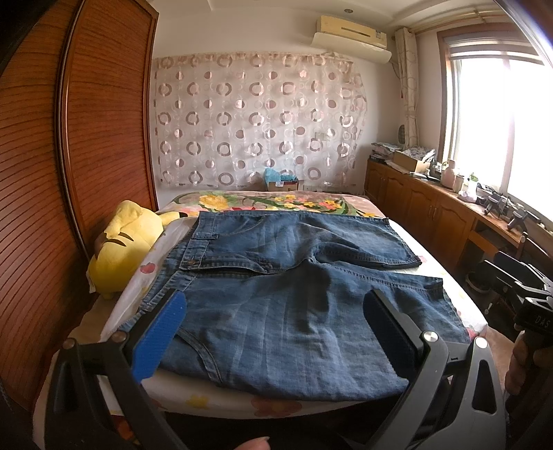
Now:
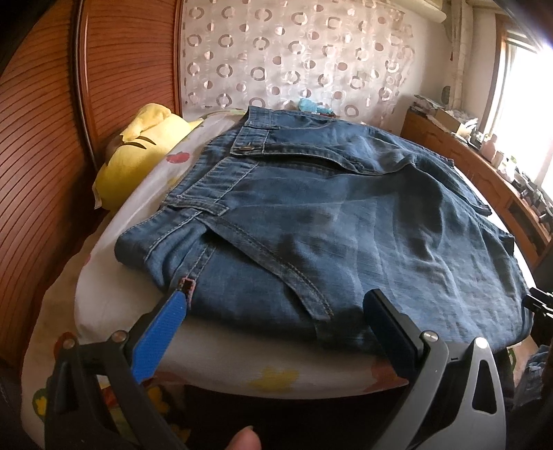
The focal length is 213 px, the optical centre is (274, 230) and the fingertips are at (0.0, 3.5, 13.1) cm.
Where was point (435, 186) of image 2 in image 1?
[325, 273]
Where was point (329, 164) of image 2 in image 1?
[244, 270]
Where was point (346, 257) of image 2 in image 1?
[237, 339]
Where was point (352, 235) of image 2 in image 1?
[244, 325]
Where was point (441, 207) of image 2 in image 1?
[330, 290]
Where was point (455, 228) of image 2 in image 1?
[350, 301]
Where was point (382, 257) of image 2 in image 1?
[266, 337]
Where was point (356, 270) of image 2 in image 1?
[243, 346]
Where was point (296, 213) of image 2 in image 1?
[210, 315]
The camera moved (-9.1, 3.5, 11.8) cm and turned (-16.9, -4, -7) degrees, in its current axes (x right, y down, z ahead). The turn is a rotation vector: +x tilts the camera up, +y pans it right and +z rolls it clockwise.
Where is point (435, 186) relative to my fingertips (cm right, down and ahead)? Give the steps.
Match in image 1: (325, 273)
Lens distortion: too large to triangulate
Estimated depth ≈ 19.1 cm
Right of the camera ≈ 18.7 cm
Down from the camera ≈ -5.1 cm
From the fingertips = (right, down, depth) - fingertips = (18.7, -5.1, 19.1) - (0.0, 3.5, 13.1) = (18.7, -8.6, 6.0) cm
Between the fingers? no
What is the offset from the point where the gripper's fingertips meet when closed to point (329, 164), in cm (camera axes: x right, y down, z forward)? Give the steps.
Match in image 1: (244, 270)
Lens distortion: too large to triangulate
Estimated depth ≈ 23.7 cm
Right of the camera ≈ 6.4 cm
Down from the camera ≈ -7.7 cm
From the fingertips = (right, down, depth) - fingertips = (6.4, -7.7, 23.7) - (0.0, 3.5, 13.1) = (6.4, -11.2, 10.6) cm
Between the fingers? no
